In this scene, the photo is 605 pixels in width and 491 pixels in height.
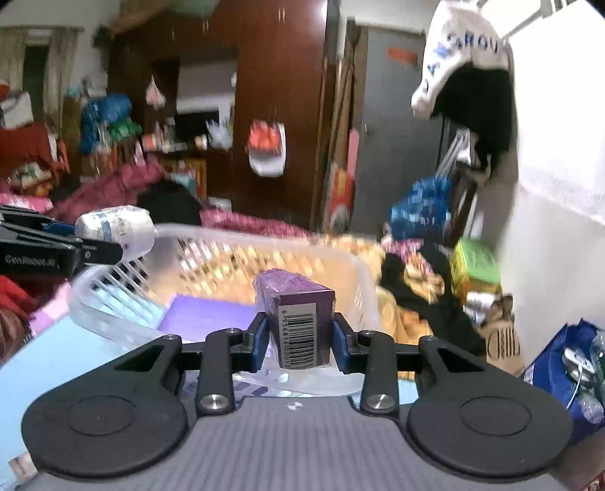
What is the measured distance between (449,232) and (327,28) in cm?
191.4

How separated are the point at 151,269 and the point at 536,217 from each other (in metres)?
1.044

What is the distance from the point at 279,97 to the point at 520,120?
1872 millimetres

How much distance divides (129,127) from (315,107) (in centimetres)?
197.8

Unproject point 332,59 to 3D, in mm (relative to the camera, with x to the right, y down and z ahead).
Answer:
(297, -1761, 2112)

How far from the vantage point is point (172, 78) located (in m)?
2.589

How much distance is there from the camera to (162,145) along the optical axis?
8.566 feet

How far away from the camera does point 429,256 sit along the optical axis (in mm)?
1069

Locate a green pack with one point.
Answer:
(475, 261)

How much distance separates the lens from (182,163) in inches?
100.91

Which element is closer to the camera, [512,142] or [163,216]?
[512,142]

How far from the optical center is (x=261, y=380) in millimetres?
169

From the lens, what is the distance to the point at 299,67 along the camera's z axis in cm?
196.0

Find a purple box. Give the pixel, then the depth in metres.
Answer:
(297, 306), 0.123 metres

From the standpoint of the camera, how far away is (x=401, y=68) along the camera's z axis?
199.1 cm

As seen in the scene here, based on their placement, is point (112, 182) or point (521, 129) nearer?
point (521, 129)

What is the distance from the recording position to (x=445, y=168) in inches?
60.79

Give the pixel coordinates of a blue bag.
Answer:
(567, 363)

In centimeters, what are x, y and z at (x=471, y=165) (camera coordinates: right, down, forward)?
(78.1, -40.4, 106.9)

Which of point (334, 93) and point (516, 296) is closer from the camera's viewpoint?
point (516, 296)

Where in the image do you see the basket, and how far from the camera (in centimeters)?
(352, 264), 31.6 centimeters
